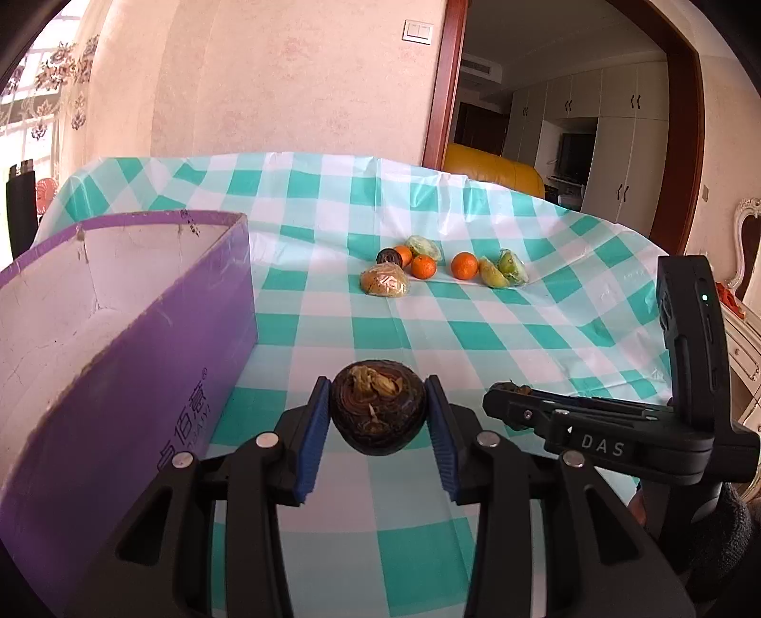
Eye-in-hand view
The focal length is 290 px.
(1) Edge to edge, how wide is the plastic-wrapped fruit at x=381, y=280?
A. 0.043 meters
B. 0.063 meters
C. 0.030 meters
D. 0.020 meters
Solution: B
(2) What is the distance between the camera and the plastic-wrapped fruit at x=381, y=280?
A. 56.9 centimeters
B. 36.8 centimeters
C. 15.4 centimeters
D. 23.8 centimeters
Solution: B
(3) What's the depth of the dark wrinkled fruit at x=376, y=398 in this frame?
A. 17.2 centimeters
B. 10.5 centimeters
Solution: B
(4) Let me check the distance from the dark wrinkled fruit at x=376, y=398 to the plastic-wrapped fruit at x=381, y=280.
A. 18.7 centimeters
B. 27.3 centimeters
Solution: B
